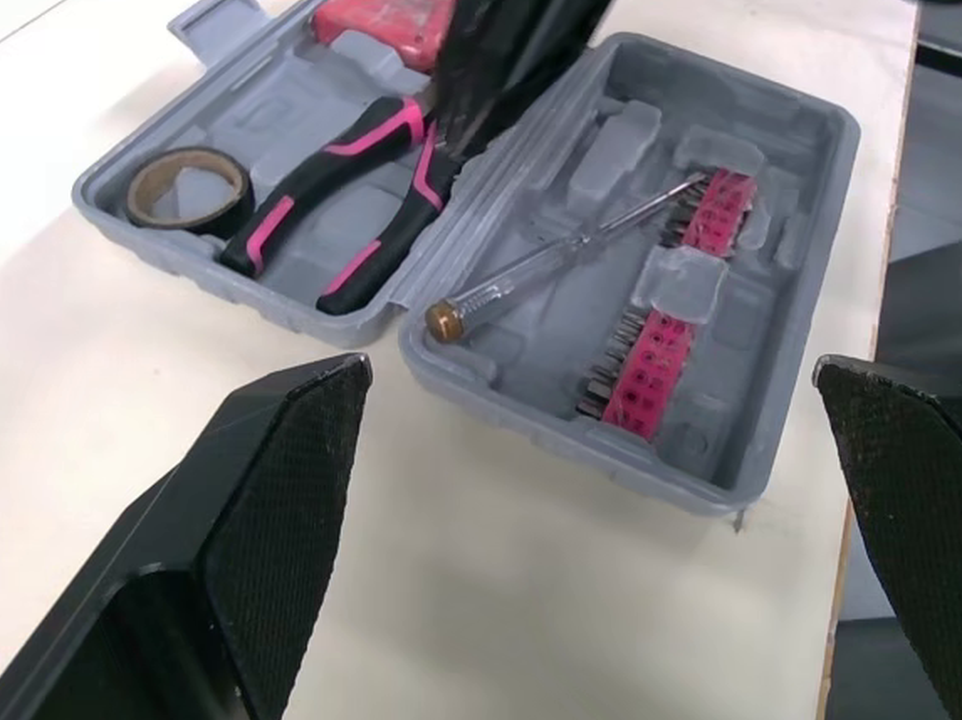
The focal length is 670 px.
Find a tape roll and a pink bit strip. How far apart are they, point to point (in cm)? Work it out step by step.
Tape roll: at (153, 180), depth ~ 24.1 cm
Pink bit strip: at (412, 114), depth ~ 26.1 cm
Gap in the image plane ~ 9.6 cm
Depth gap = 26.1 - 24.1 = 2.0 cm
Straight-line distance = sqrt(gap in the image plane**2 + depth gap**2) = sqrt(9.6**2 + 2.0**2) = 9.8 cm
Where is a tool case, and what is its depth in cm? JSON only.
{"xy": [647, 113], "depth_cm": 28.2}
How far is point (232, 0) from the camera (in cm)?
27.2
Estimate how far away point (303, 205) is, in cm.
23.7
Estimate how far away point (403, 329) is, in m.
0.207
